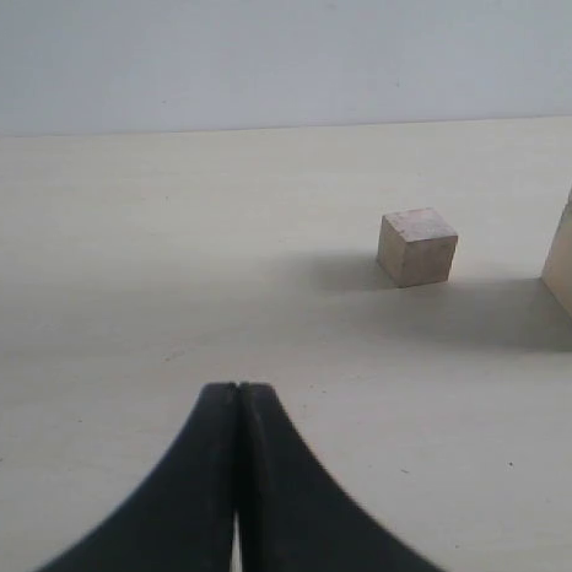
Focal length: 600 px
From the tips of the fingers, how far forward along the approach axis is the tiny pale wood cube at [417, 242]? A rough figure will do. 12 inches
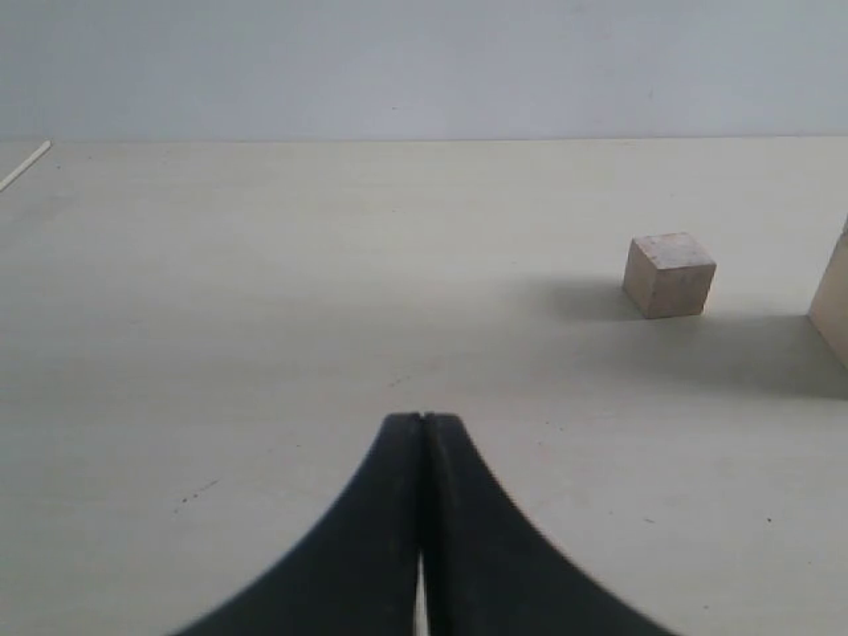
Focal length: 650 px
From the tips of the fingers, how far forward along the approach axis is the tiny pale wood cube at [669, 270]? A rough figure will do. 11 inches
